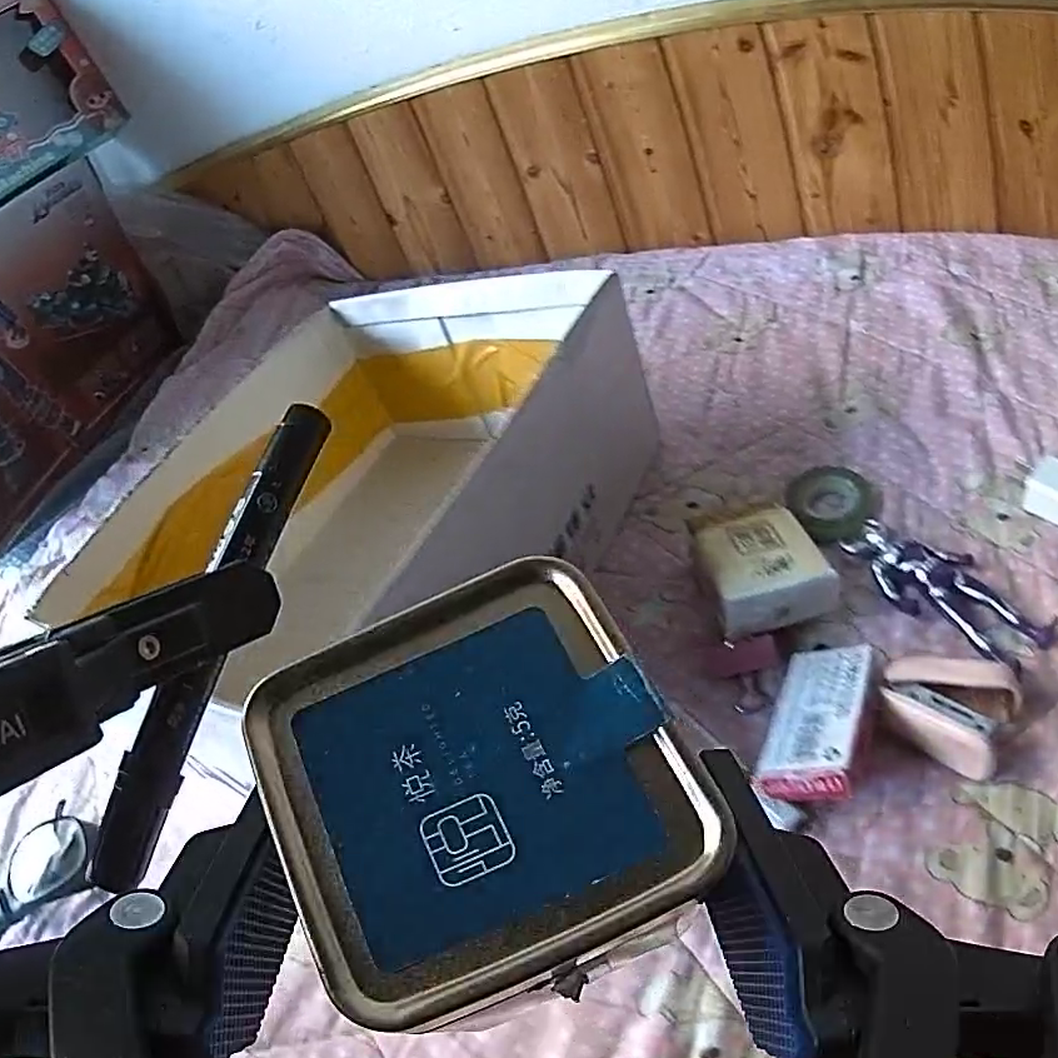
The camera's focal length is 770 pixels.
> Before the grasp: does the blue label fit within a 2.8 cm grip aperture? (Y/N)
N
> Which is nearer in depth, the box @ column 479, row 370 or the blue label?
the blue label
